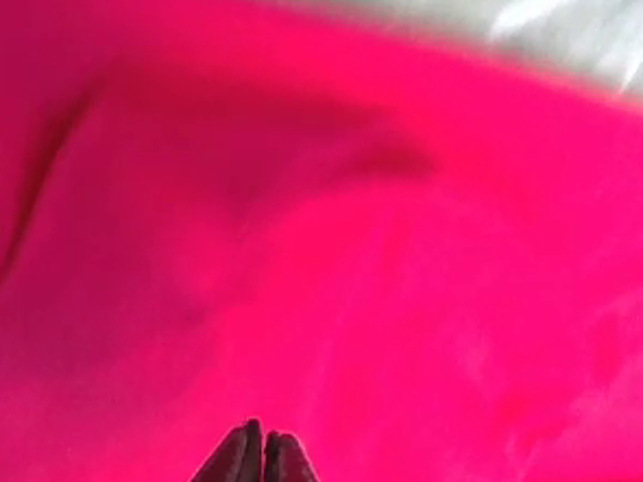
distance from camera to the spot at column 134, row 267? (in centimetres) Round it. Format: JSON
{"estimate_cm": 16}
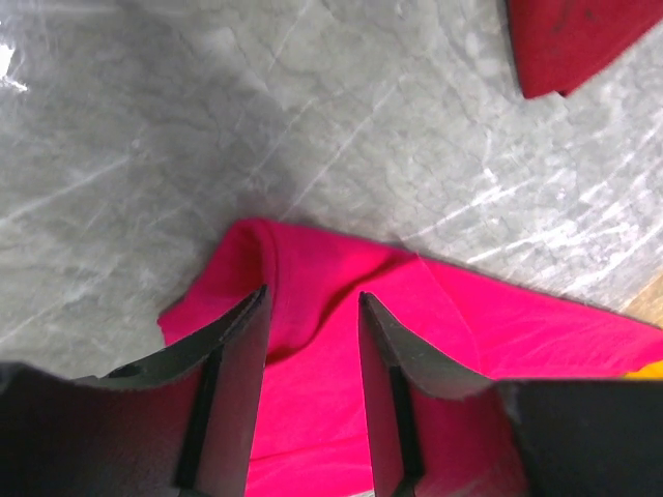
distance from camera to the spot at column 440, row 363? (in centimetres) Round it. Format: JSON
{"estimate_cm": 8}
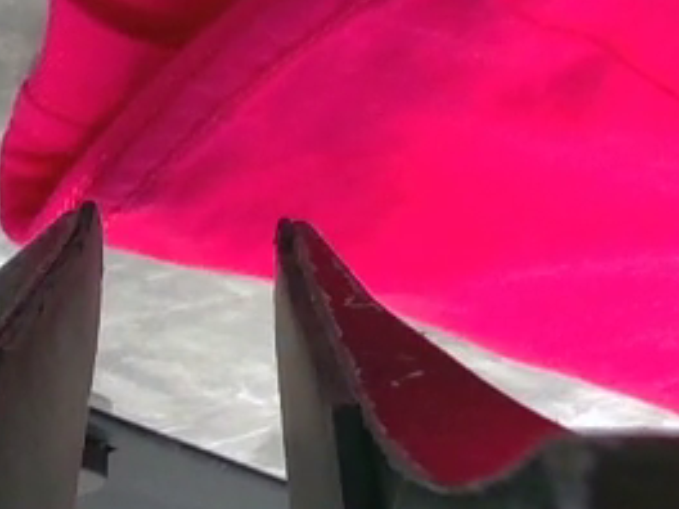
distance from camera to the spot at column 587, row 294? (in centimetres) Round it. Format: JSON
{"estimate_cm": 22}
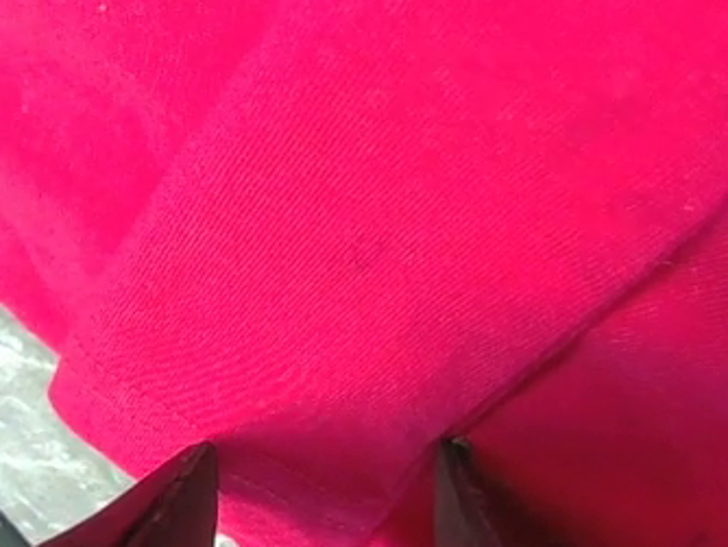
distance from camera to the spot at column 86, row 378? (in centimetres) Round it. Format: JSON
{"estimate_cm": 15}
